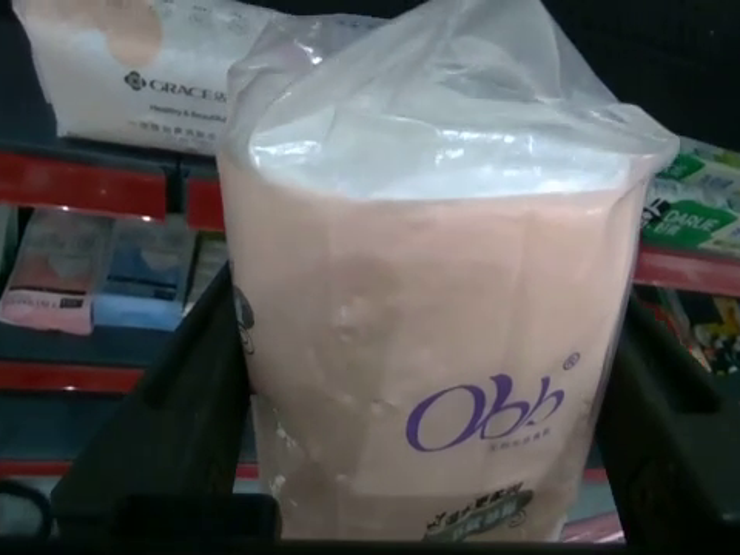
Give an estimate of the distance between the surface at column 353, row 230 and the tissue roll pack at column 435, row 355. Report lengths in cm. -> 2.4 cm
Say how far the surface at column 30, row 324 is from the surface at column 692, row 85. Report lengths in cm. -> 99.1 cm
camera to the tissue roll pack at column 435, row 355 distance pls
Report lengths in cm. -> 7.9 cm
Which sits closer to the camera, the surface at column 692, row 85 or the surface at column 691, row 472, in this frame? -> the surface at column 691, row 472
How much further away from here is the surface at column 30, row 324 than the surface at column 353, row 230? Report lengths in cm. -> 63.0 cm
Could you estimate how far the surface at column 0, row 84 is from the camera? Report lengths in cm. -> 39.2 cm
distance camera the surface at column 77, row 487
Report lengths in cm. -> 6.7 cm
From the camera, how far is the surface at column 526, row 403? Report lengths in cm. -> 8.5 cm
